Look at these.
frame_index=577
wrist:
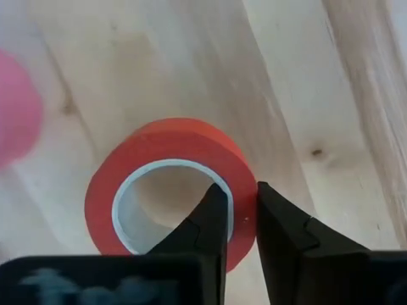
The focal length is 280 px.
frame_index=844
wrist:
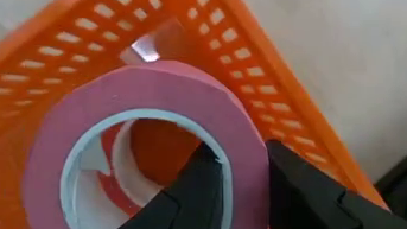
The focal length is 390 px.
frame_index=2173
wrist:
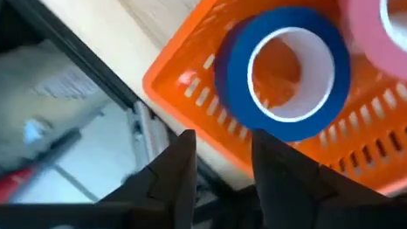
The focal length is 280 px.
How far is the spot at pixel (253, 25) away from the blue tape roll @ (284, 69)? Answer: 0.043 meters.
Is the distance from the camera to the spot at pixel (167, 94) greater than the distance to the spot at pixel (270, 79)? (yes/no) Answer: No.
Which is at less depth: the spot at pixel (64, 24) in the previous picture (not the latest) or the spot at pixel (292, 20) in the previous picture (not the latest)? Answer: The spot at pixel (64, 24) in the previous picture (not the latest).
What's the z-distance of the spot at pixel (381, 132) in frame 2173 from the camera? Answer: 0.138 meters.
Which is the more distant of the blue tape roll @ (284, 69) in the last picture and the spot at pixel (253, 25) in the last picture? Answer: The blue tape roll @ (284, 69) in the last picture.
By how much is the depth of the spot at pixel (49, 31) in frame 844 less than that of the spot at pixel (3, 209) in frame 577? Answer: 0.048 meters.
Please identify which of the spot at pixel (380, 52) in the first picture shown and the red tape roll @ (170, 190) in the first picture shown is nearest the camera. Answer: The spot at pixel (380, 52) in the first picture shown.
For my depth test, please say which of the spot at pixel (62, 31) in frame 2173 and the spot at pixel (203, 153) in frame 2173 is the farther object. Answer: The spot at pixel (203, 153) in frame 2173.
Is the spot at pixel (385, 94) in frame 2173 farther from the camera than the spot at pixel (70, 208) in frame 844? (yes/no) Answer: Yes.
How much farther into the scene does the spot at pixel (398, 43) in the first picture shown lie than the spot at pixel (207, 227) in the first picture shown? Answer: 0.039 meters.
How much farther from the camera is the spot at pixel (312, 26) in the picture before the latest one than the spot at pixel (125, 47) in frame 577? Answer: 0.032 meters.
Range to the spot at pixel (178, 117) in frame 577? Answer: 0.128 meters.
